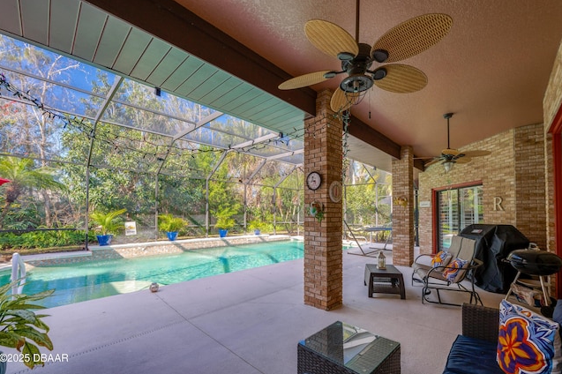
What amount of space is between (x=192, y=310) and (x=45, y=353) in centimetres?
142

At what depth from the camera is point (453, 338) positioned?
2641 mm

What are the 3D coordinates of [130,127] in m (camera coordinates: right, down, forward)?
(-3.45, -1.36, 5.76)

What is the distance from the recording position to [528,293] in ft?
10.6

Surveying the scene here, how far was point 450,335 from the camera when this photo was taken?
106 inches

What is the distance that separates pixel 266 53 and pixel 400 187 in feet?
16.4

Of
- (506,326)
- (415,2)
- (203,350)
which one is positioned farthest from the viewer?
(203,350)

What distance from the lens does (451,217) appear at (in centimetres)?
763

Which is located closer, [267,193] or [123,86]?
[123,86]

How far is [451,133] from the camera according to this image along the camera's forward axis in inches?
218

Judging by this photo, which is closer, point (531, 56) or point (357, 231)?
point (531, 56)

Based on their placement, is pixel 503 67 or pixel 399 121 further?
pixel 399 121

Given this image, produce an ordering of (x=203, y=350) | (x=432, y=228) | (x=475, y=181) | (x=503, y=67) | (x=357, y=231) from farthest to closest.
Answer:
(x=357, y=231) > (x=432, y=228) > (x=475, y=181) > (x=503, y=67) > (x=203, y=350)

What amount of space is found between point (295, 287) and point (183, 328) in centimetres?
200

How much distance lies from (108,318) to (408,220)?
6041 mm

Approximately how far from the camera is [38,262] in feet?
20.8

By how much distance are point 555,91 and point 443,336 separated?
2978 mm

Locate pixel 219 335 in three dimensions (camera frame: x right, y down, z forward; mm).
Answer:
(-650, 1565, 2653)

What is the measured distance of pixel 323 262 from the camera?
339 cm

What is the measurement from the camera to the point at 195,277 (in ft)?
20.6

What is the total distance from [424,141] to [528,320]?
5321 mm

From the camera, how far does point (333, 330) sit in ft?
6.64

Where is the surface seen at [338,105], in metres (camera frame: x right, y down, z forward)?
(0.55, -0.79, 2.43)
